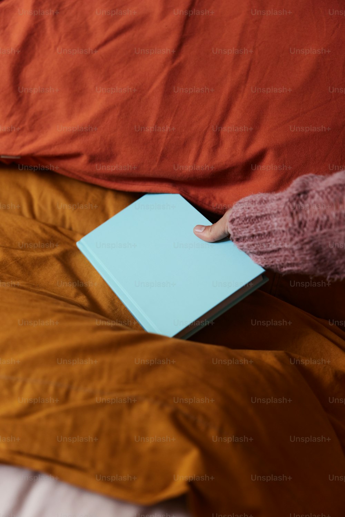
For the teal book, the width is 15.8 centimeters.
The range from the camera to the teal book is 67.6 centimeters.
